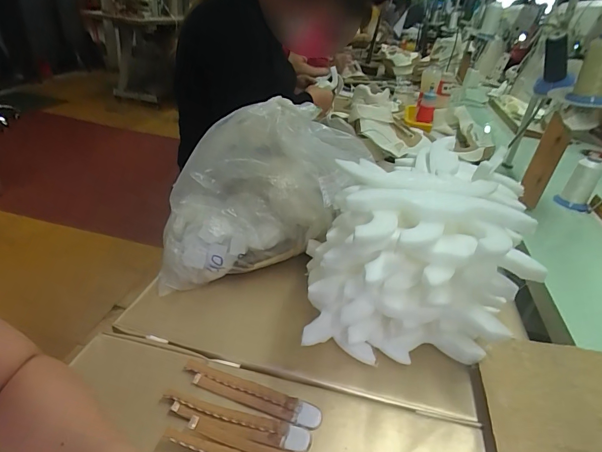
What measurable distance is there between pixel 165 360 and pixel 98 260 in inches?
55.14

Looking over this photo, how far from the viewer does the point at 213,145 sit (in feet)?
1.79

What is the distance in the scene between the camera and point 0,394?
0.28m

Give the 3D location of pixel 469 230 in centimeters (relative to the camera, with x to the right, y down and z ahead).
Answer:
(19.3, 0.5, 44.0)

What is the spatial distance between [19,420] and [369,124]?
708 mm

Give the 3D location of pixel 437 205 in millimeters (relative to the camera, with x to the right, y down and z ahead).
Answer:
(152, -22, 424)

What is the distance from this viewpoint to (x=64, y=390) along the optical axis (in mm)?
283

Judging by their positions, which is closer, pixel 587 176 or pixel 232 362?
pixel 232 362

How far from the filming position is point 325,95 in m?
1.01

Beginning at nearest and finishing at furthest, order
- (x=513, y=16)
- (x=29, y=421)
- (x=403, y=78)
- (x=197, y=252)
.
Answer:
(x=29, y=421) < (x=197, y=252) < (x=403, y=78) < (x=513, y=16)

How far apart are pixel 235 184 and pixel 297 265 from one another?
154 millimetres

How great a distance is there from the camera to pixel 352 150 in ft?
1.86

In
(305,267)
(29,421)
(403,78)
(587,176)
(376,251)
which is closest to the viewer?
(29,421)

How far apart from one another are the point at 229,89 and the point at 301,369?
1104 mm

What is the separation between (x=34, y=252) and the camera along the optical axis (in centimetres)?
164.7

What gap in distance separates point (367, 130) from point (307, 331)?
488mm

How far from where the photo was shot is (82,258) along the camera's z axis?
1641 millimetres

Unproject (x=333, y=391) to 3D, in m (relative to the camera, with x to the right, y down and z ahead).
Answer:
(0.036, 0.182, 0.423)

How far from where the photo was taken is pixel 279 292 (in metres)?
0.55

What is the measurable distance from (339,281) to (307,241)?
0.510 feet

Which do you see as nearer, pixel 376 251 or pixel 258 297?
pixel 376 251

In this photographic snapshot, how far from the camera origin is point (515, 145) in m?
0.95
